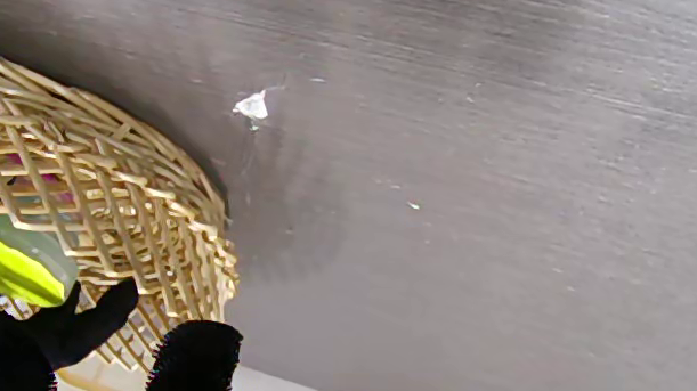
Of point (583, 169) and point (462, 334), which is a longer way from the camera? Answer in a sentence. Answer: The farther one is point (462, 334).
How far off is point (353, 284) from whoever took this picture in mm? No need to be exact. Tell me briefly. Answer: Maybe 345 mm.
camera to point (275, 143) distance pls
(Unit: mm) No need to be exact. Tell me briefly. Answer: Looks like 253 mm.
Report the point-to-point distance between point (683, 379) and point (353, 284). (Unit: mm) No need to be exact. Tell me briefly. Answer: Around 174 mm, point to point.
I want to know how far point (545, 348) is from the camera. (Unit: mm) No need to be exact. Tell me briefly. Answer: Around 351 mm.
